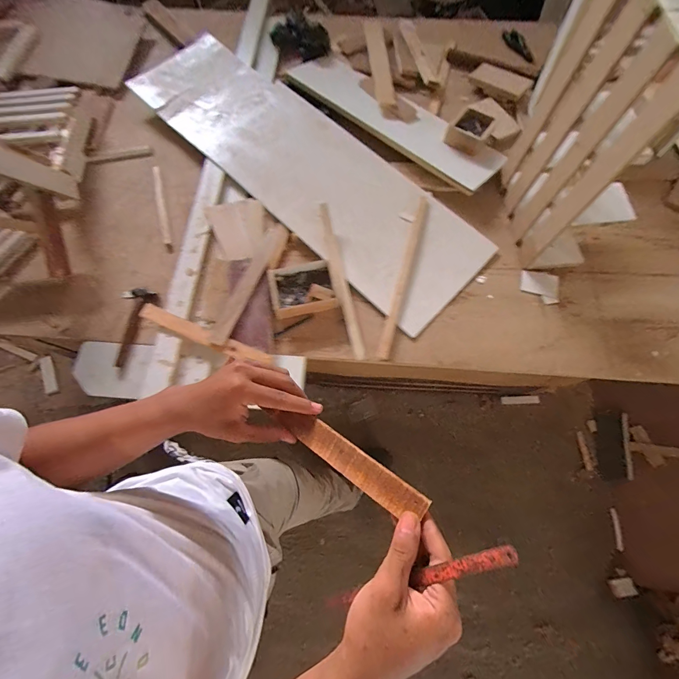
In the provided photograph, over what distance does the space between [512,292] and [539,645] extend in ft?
4.21

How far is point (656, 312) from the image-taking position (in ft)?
2.38

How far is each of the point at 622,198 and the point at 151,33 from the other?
1426 mm

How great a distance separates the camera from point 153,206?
0.90 m

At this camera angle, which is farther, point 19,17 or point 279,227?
point 19,17

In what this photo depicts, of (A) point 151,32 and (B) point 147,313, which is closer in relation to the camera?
(B) point 147,313

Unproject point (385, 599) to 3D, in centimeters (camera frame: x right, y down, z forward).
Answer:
(3.6, 20.5, 25.6)

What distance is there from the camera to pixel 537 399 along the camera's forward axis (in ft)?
4.56

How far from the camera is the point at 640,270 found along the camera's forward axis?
0.76m

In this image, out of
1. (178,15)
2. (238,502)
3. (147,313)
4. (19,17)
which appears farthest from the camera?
(178,15)

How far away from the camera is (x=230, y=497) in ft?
1.64

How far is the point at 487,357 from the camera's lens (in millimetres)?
694

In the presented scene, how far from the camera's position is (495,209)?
2.640ft

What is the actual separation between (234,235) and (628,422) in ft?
5.21

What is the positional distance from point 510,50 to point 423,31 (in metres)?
0.27

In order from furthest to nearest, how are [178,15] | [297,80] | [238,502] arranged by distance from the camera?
[178,15]
[297,80]
[238,502]

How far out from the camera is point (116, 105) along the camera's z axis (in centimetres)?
97.3

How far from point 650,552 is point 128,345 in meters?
1.78

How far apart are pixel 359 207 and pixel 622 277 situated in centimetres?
63.5

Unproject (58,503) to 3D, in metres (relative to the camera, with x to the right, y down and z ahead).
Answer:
(-0.222, 0.129, 0.258)

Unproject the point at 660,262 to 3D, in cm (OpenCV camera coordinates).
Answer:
(74.1, -17.8, 75.2)

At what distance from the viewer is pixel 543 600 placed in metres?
1.15
